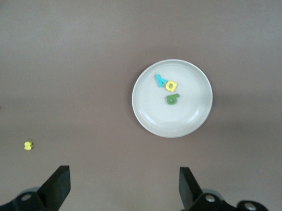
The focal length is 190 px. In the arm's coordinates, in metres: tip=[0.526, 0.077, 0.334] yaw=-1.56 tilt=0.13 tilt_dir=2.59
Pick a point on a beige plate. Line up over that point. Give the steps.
Beige plate: pixel (151, 122)
Going straight down, the gripper lands at: (141, 98)
Offset right in the picture ≈ 0.027 m
Offset up in the picture ≈ -0.064 m
Picture right, in the arm's axes = (cos(yaw), sin(yaw)) = (cos(-1.56), sin(-1.56)) = (0.011, -1.000)
Picture up, in the arm's axes = (-sin(yaw), cos(yaw)) = (1.000, 0.011)
Move = offset right × picture right + offset up × picture up = 0.027 × (0.011, -1.000) + (-0.064) × (1.000, 0.011) = (-0.064, -0.028) m
Goal = tip + move = (0.526, 0.077) + (-0.064, -0.028) = (0.462, 0.049) m
Distance to move = √((-0.064)² + (-0.028)²) = 0.070 m
Lined up before the move (within 0.02 m)? 0.070 ≥ 0.02, so no
